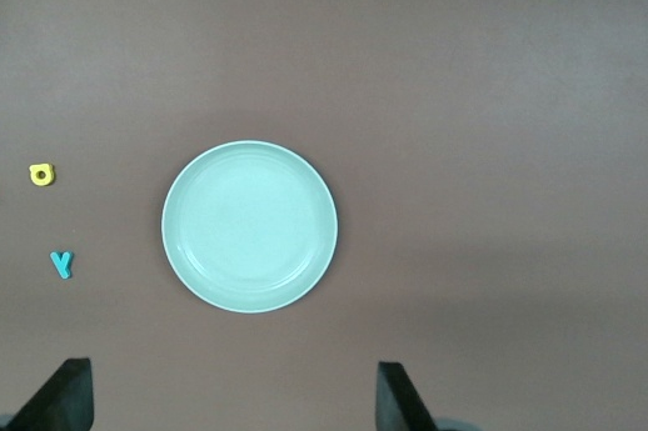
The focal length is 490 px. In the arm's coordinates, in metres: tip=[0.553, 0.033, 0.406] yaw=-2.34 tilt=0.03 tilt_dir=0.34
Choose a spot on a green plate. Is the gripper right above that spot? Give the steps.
Green plate: pixel (249, 216)
Going straight down, the gripper lands at: (268, 212)
Error right in the picture ≈ -0.023 m
Error up in the picture ≈ -0.005 m
Picture right, in the arm's axes = (cos(yaw), sin(yaw)) = (cos(-2.34), sin(-2.34)) = (-0.696, -0.718)
Picture up, in the arm's axes = (-sin(yaw), cos(yaw)) = (0.718, -0.696)
Move = error right * picture right + error up * picture up = -0.023 * (-0.696, -0.718) + (-0.005) * (0.718, -0.696) = (0.012, 0.020) m
Target = tip + move = (0.553, 0.033) + (0.012, 0.020) = (0.565, 0.053) m
Length of the move = sqrt(0.012^2 + 0.020^2) = 0.023 m
Lined up (within 0.02 m)? 0.023 >= 0.02, so no
